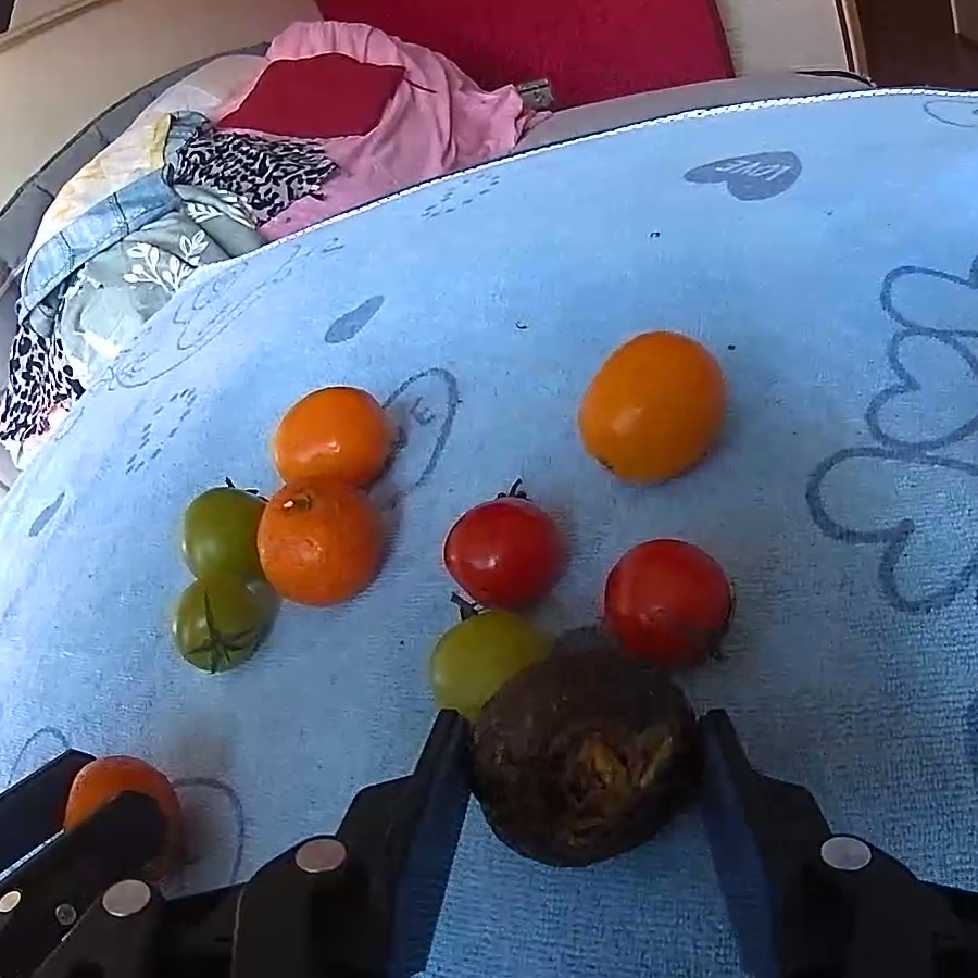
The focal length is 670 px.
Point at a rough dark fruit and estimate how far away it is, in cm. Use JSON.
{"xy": [587, 744], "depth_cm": 10.4}
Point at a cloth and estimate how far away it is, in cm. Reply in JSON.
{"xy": [974, 641], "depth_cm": 12.1}
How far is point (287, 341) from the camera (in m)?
0.326
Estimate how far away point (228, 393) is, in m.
0.311
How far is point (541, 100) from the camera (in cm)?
238.7
